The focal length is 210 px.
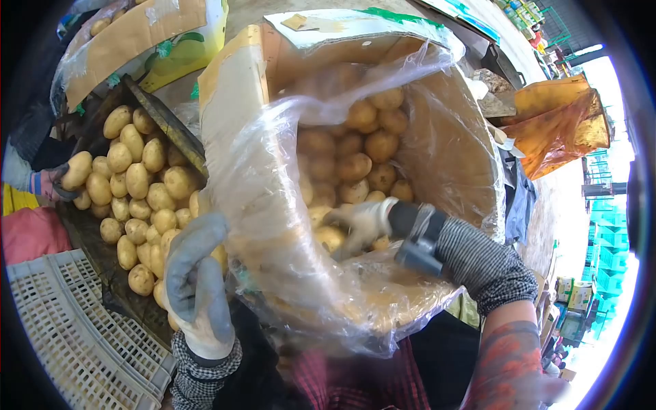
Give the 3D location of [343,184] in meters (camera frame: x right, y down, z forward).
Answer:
(0.053, -0.061, 0.540)

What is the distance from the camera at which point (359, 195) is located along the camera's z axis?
537mm

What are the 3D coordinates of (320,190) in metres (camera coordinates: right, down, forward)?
(-0.006, -0.041, 0.504)

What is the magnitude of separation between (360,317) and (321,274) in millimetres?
76

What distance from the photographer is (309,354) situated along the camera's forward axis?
0.366 m

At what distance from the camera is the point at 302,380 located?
11.49 inches

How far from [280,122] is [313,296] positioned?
0.605 feet

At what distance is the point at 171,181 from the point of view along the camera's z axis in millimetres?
365

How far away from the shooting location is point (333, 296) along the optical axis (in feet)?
0.702

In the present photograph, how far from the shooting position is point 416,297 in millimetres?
249

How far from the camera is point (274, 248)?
0.711 ft

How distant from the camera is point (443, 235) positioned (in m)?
0.257

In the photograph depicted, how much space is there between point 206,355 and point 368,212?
0.298 metres

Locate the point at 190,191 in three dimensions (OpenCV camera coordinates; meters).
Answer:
(-0.287, -0.036, 0.390)

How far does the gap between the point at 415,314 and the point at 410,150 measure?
365mm

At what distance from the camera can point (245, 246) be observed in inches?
9.67
